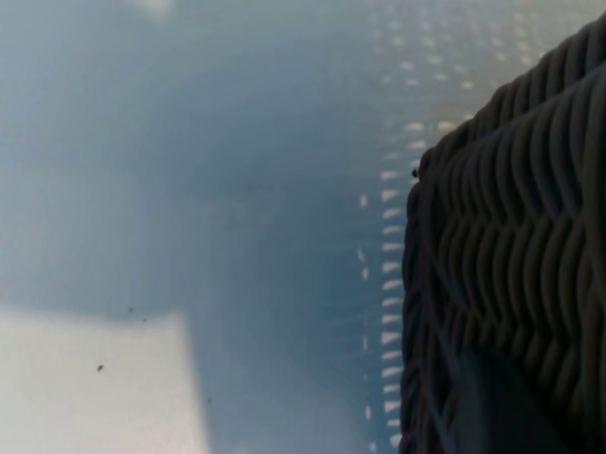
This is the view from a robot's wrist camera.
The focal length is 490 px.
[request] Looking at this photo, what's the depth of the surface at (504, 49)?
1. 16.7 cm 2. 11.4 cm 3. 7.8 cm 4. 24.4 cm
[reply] 1
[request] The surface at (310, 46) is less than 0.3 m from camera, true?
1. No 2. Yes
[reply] 2
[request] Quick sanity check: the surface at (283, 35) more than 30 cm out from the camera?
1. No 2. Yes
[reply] 1
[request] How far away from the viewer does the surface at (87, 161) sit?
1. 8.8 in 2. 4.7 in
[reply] 2
